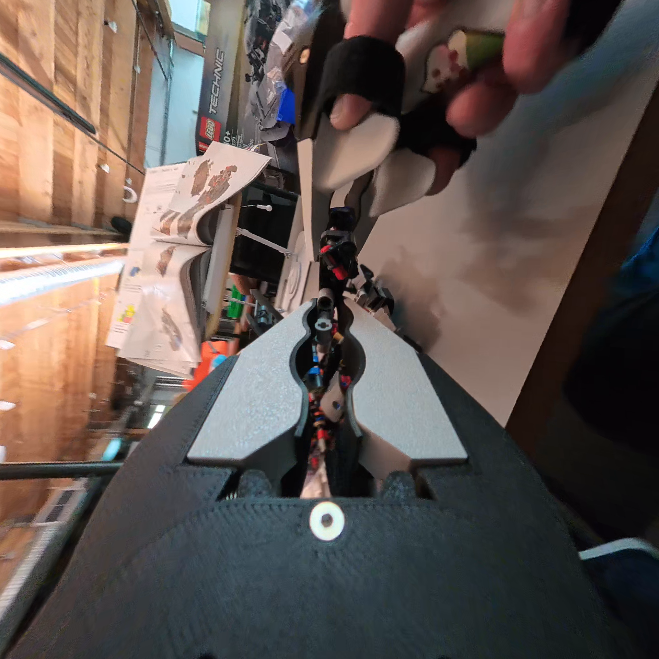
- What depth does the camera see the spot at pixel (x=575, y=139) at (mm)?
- ~138 mm.
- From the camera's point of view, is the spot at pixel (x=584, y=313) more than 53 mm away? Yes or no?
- Yes.
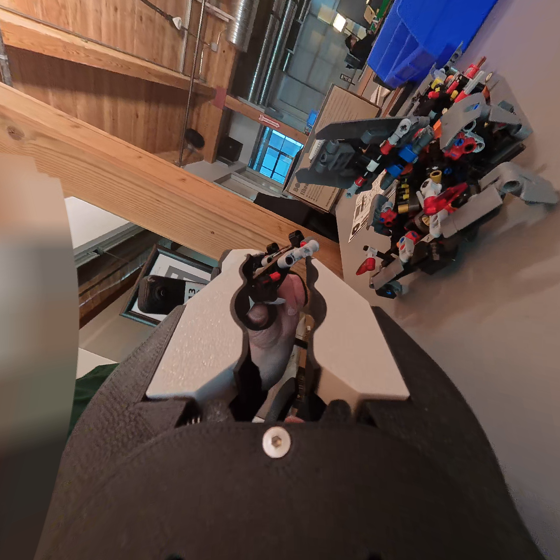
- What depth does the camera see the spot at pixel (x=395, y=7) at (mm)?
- ~418 mm.
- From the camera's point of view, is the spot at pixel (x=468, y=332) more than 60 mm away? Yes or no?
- Yes.
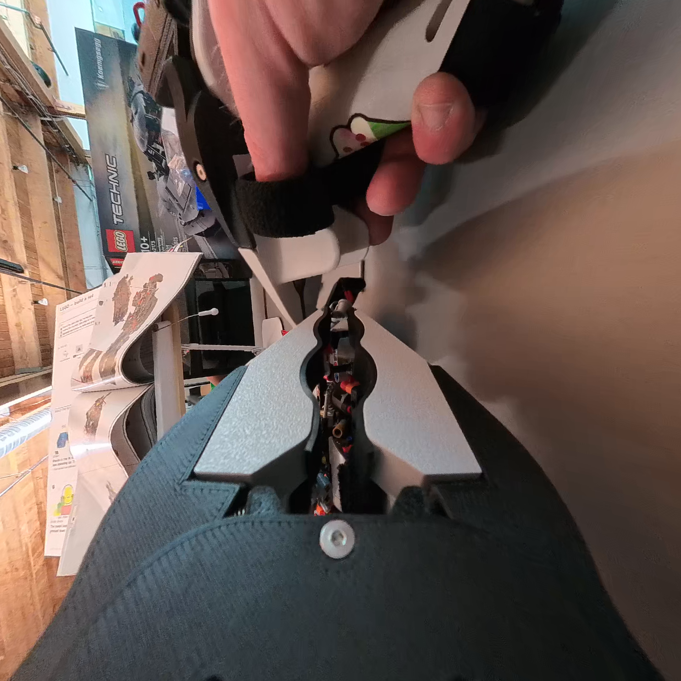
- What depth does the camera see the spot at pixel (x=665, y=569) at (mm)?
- ~83 mm.
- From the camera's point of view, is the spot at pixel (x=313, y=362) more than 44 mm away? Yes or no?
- Yes.
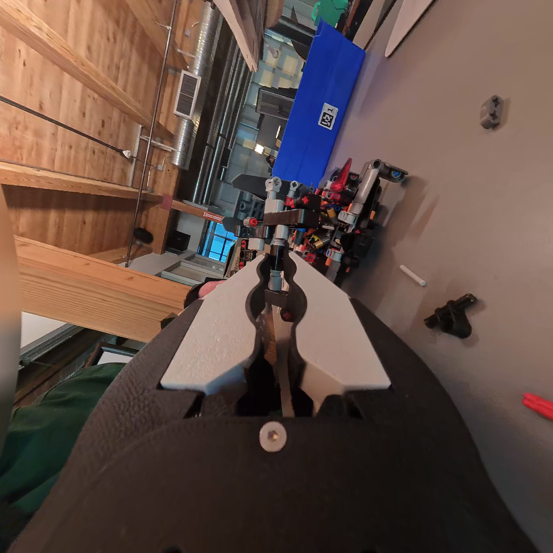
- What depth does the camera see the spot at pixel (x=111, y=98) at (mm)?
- ~3078 mm.
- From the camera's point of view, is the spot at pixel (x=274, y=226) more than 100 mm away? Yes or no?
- Yes.
